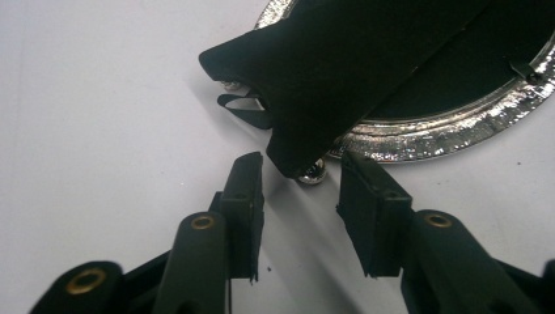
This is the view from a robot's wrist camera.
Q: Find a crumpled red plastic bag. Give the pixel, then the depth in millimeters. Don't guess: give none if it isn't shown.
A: none
Q: At which pixel can you see a small metal stud, and how far away, in millimeters? Don't guess: give none if it isn't shown.
A: 313,173, 113 mm
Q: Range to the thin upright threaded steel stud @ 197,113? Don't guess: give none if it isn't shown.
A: none
